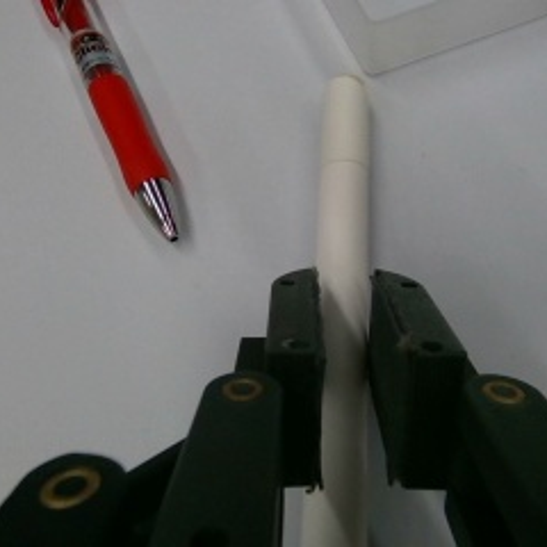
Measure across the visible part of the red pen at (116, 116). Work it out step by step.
Actual size ≈ 1.2 cm
Edges: (100, 124), (139, 106)
Size in pixels = √((139 − 100)² + (124 − 106)²) = 43 px
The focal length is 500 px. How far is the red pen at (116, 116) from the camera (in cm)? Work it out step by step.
Depth = focal length × actual size ÷ size in pixels = 500 × 1.2 ÷ 43 = 14.0 cm
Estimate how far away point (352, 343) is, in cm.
9.2
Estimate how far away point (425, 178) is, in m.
0.131
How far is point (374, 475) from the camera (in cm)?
8.8
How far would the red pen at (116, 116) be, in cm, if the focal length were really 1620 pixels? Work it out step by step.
Depth = focal length × actual size ÷ size in pixels = 1620 × 1.2 ÷ 43 = 45.2 cm
